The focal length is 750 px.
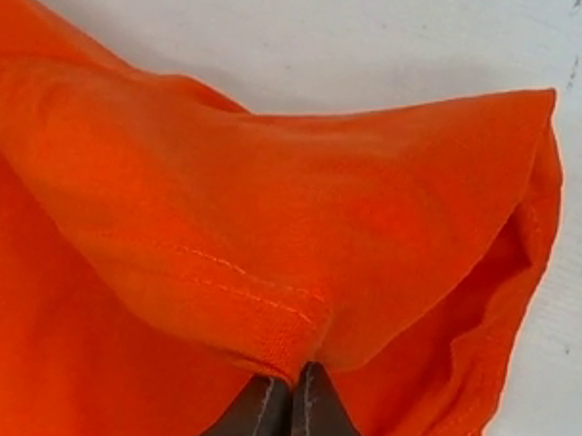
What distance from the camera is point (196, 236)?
0.592ft

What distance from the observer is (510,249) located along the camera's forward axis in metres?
0.298

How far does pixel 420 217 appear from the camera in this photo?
7.78 inches

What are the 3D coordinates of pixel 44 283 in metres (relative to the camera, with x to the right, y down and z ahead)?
(-0.099, 0.027, 0.305)

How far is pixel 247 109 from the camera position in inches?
12.28

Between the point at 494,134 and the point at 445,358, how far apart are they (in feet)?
0.327

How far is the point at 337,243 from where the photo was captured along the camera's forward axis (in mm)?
181

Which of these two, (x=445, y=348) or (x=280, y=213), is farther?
(x=445, y=348)

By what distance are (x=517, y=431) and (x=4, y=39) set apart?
0.798 ft

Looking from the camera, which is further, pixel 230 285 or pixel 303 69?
pixel 303 69

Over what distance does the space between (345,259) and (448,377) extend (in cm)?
12.9

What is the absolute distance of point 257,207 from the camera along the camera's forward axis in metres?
0.188

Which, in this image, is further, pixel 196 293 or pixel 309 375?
pixel 196 293

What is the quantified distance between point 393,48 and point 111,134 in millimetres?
146

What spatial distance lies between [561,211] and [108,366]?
0.638ft

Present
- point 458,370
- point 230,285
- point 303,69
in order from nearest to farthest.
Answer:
point 230,285
point 458,370
point 303,69

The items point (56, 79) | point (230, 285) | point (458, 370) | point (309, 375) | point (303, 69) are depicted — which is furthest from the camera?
point (303, 69)

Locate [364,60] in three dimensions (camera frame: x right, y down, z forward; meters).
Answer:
(0.030, -0.064, 0.312)

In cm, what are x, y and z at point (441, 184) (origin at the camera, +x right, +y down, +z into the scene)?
(4.1, -0.9, 20.6)

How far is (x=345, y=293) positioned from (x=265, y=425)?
0.070 m

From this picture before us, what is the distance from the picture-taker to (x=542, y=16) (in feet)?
1.020

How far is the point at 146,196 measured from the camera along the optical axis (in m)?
0.191

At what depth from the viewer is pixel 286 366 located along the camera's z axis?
0.498ft
